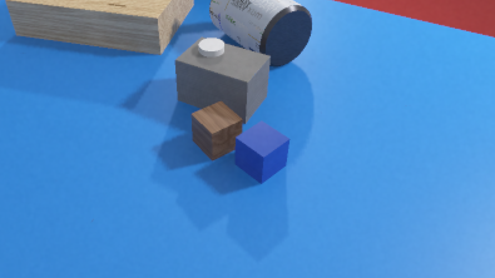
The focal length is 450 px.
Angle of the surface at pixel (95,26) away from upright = 0°
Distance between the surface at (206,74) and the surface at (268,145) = 0.101 m
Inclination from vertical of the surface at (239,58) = 90°
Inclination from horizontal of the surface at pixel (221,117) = 0°
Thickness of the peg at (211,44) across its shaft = 0.026 m
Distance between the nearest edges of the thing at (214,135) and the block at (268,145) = 0.012 m
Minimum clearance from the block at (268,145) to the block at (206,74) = 0.034 m
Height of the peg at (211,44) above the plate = 0.007 m
